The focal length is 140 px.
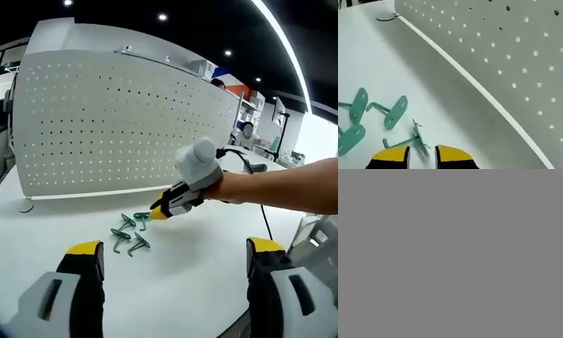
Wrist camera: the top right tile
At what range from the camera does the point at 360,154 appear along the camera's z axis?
0.12 m

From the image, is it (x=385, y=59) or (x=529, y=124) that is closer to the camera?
(x=529, y=124)

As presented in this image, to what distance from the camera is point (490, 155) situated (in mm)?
157

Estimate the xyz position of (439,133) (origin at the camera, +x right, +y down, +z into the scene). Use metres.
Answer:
(-0.011, 0.057, 0.162)

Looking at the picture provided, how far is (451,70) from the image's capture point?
0.24 meters

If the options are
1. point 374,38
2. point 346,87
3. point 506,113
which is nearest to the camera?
point 346,87

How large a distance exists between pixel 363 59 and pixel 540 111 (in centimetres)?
27.4

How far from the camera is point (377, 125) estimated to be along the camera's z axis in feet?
0.48

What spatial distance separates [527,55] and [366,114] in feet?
0.66

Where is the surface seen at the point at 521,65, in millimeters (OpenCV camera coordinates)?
(86, -21, 157)

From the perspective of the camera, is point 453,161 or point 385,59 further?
point 385,59

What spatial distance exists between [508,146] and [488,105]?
6.8 cm

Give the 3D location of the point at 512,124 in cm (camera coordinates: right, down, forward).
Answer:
(9.3, 5.8, 19.5)

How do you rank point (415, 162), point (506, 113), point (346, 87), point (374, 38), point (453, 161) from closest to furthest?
point (453, 161)
point (415, 162)
point (346, 87)
point (506, 113)
point (374, 38)

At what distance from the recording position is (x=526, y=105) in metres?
0.17

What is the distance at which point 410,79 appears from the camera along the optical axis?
204 mm

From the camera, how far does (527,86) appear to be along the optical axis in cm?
16.0

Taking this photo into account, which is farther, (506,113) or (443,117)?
(506,113)

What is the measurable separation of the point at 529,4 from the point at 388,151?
181 millimetres

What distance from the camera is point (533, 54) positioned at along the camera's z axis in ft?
0.46

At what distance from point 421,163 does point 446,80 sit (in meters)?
0.13

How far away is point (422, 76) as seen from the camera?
8.45 inches

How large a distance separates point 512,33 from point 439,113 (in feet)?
0.43
